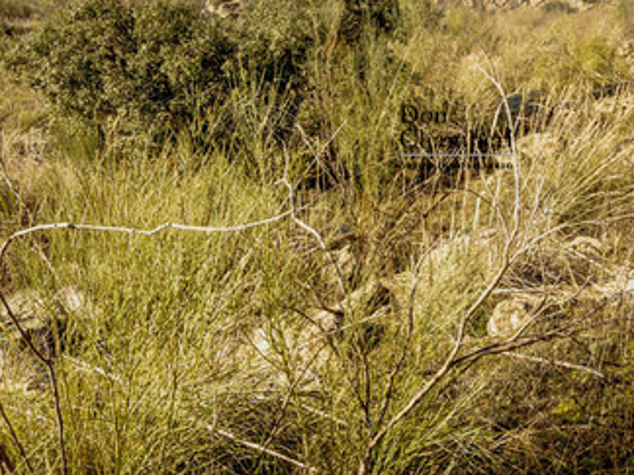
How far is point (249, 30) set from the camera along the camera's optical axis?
18.3 feet

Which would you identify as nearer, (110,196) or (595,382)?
(595,382)

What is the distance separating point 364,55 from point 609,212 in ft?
9.04

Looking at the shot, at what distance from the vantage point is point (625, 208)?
3.60 meters

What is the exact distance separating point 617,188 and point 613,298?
1.62m

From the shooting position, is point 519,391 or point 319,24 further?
point 319,24

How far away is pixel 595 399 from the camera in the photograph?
2.08 meters

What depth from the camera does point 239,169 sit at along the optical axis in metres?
3.11

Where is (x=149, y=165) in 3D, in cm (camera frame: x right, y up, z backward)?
(-79, 38, -364)

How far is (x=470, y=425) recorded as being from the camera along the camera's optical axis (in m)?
1.92

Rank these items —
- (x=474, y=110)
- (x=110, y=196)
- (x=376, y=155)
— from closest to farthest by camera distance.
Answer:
1. (x=110, y=196)
2. (x=376, y=155)
3. (x=474, y=110)

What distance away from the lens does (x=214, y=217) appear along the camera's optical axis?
7.81 ft

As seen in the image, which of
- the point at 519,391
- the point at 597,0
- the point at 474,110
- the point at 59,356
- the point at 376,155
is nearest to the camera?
the point at 59,356

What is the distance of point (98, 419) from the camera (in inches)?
66.3

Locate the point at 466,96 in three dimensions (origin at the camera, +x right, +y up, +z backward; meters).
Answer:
(1.22, 1.14, -5.35)

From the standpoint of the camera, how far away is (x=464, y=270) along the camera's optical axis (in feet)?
6.71

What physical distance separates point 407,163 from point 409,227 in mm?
1248

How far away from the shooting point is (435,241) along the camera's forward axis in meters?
3.51

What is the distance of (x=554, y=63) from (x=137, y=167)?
4799 millimetres

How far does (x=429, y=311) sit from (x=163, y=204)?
0.97 m

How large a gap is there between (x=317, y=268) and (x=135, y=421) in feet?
3.49

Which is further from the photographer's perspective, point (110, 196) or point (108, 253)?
point (110, 196)

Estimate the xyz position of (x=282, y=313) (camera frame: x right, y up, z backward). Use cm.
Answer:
(-8, -22, -224)
